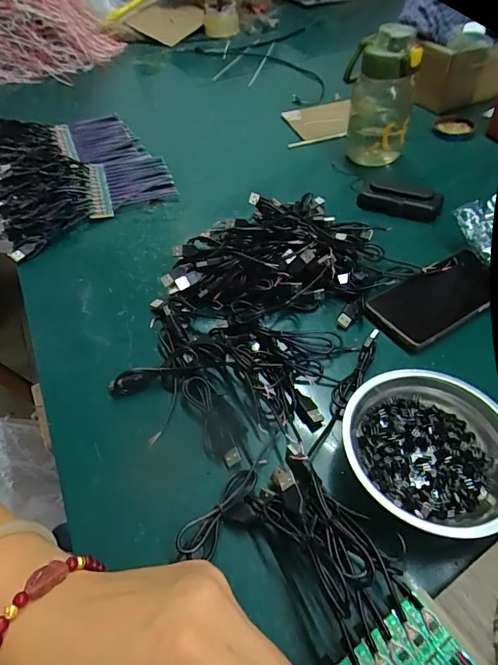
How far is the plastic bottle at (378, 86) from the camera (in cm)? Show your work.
Edge pixels: (391, 23), (364, 167)
Actual size ≈ 21.4 cm
Apparent size = √((391 - 364)² + (167 - 23)²) = 147 px
Focal length ≈ 410 px
Distance = focal length · actual size / apparent size = 410 · 21.4 / 147 = 59.7 cm
